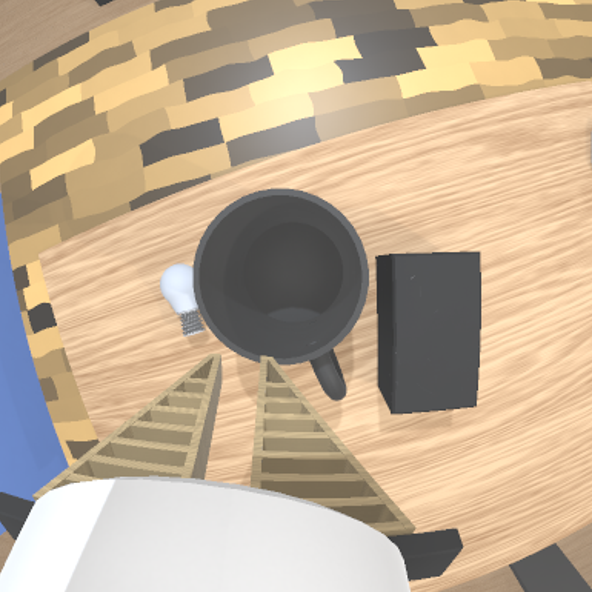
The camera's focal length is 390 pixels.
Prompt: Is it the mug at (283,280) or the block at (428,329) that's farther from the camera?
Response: The mug

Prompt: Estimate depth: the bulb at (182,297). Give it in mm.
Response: ~255 mm

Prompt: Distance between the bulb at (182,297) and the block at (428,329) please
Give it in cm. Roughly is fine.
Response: ~16 cm

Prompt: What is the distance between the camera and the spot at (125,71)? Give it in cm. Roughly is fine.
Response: ~27 cm

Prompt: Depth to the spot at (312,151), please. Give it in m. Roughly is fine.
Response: ~0.27 m

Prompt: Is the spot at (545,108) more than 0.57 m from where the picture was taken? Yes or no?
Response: No

